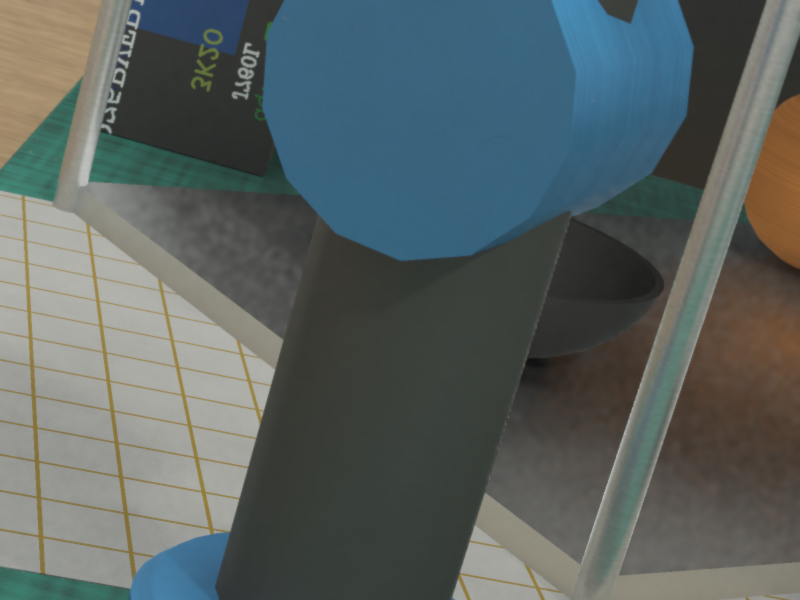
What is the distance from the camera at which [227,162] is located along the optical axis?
90.4 cm

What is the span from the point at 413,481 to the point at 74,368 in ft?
0.79

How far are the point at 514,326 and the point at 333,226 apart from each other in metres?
0.04

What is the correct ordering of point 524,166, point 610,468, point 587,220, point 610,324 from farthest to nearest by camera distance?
point 587,220
point 610,324
point 610,468
point 524,166

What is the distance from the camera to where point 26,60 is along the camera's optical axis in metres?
3.80

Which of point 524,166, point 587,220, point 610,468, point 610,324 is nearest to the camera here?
point 524,166

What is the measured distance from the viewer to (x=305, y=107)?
0.42 meters

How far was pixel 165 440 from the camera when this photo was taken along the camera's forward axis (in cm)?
62.9

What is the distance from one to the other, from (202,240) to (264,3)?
0.15 m

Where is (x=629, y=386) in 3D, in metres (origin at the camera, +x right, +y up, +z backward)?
(0.074, -0.028, -0.752)

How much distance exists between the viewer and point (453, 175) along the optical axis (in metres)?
0.41

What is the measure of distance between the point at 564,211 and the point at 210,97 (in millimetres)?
478

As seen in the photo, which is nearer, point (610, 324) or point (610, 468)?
point (610, 468)

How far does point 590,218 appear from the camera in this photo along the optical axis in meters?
0.94

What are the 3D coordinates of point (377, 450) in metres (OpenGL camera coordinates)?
(-0.004, -0.028, -0.438)

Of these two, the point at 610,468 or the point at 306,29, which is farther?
the point at 610,468

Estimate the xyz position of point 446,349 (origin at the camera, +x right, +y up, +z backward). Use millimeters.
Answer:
(9, -9, -432)

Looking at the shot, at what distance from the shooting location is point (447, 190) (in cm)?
41.1

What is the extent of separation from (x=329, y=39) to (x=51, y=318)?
29.7 cm

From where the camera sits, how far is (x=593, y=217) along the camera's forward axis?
948 millimetres

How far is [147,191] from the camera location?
2.654ft

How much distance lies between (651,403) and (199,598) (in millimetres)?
155
